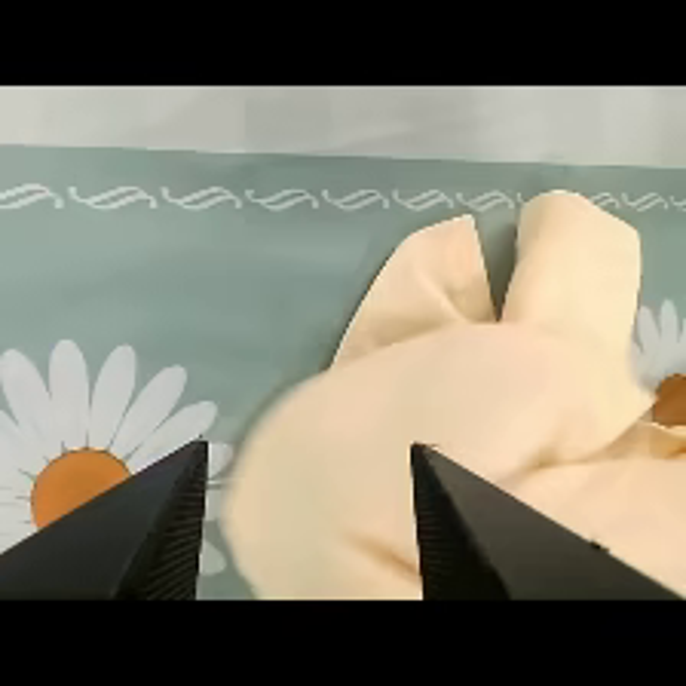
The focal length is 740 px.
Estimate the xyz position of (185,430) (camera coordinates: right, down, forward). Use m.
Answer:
(-0.054, 0.030, 0.295)

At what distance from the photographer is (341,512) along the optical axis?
12.49 inches

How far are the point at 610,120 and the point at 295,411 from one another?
234 millimetres

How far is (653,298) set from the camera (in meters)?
0.402

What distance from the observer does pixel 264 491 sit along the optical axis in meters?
0.308

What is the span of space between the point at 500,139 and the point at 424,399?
135 millimetres

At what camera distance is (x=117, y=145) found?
283 millimetres

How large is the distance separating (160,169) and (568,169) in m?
0.209

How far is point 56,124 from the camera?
10.77 inches

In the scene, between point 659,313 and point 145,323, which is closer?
point 145,323

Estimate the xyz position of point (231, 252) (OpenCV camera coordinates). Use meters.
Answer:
(-0.036, -0.042, 0.302)

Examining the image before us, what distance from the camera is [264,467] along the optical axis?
30.8 centimetres

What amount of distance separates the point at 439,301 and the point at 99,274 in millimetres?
152

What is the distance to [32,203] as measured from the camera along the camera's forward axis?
10.65 inches

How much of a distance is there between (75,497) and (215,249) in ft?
0.365

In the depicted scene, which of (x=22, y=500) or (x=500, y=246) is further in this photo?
(x=500, y=246)

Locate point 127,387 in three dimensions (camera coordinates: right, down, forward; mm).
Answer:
(-75, 13, 286)

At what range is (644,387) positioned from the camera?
40.0 cm

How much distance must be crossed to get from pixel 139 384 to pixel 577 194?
9.27 inches

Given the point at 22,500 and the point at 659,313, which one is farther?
the point at 659,313

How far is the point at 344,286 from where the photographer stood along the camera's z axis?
32.4 centimetres
